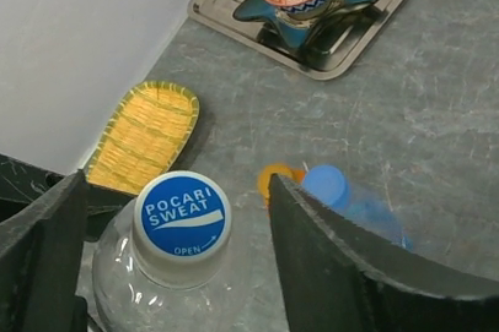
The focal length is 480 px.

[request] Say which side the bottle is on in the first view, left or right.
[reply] Left
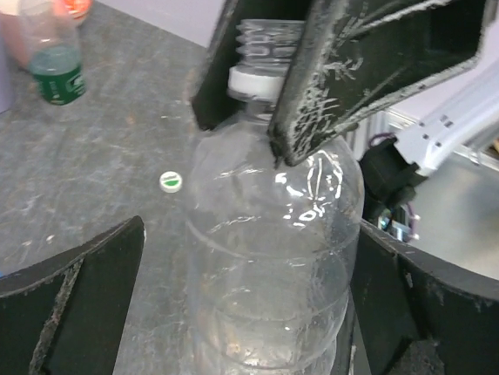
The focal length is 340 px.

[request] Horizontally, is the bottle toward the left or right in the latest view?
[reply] Left
